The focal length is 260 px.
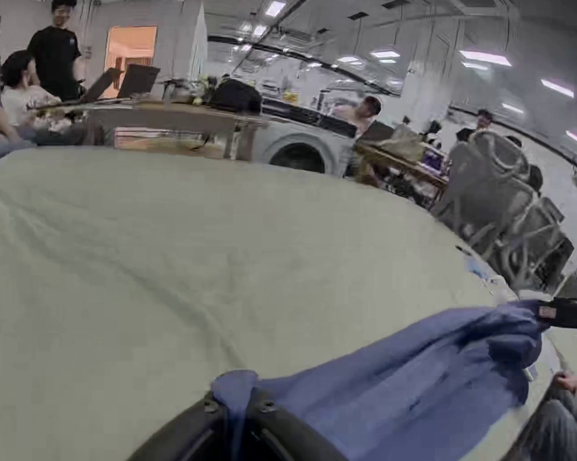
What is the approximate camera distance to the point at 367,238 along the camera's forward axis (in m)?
0.641

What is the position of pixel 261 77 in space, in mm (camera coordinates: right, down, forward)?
(-573, -4647, 6980)

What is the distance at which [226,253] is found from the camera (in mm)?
392

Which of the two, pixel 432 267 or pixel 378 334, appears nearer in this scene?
pixel 378 334

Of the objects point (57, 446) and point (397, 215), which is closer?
point (57, 446)

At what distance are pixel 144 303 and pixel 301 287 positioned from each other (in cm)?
22.2

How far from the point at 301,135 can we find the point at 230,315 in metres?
1.288

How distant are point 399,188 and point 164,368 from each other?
4.657 m

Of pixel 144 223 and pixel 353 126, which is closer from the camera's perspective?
pixel 144 223

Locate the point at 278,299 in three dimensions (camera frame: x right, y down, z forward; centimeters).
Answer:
(-1.2, 9.2, 33.7)

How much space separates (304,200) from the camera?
0.760 meters

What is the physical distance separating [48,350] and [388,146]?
181.6 centimetres

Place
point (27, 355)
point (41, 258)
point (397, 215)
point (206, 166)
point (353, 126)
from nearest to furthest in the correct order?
point (27, 355) → point (41, 258) → point (206, 166) → point (397, 215) → point (353, 126)

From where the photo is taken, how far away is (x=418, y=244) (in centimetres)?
75.6

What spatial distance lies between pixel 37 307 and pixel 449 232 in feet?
4.580

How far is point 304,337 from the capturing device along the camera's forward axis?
0.958ft

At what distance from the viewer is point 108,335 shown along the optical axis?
0.197m

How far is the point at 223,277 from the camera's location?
0.338 metres

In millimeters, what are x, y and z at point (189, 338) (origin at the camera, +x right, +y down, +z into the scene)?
(-101, 111, 234)

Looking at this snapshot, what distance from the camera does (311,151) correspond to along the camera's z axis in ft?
4.855

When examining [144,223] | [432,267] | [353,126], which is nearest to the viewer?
[144,223]

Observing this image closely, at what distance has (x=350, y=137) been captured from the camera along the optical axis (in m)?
1.483

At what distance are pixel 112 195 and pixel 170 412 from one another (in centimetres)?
47.3
